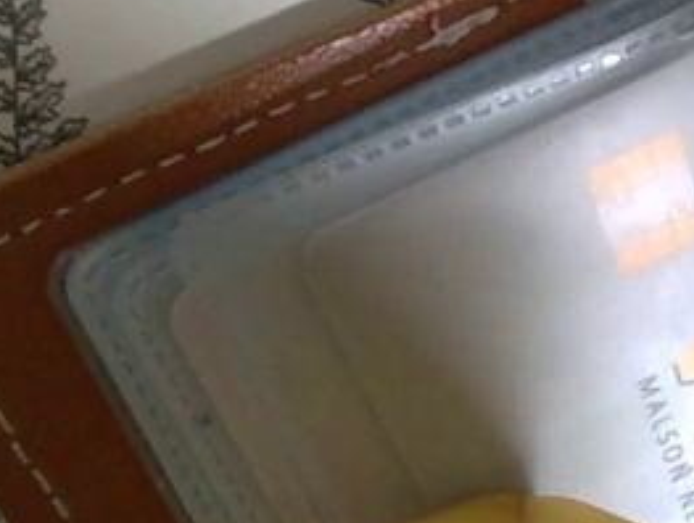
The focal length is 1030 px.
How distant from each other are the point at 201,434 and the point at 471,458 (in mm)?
22

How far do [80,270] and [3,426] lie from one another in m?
0.013

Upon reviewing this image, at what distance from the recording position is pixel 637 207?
8.1 centimetres

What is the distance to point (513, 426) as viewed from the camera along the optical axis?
8.7 cm

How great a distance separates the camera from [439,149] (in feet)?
0.251

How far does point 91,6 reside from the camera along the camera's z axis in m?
0.073

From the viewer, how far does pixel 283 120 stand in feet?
0.253

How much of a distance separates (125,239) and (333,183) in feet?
0.049

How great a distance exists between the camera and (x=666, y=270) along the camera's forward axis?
0.084 m

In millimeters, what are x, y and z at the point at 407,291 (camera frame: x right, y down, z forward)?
(5, 2, 80)

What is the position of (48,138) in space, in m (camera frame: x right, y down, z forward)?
(-0.021, -0.009, 0.076)

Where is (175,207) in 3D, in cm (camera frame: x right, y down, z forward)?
(-1.2, -0.4, 7.6)

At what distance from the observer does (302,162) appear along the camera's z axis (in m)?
0.076

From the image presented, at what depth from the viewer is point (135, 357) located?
7.8 cm

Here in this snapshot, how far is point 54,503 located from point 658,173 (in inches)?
2.09

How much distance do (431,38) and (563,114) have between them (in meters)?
0.012

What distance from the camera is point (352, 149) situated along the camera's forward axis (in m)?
0.076
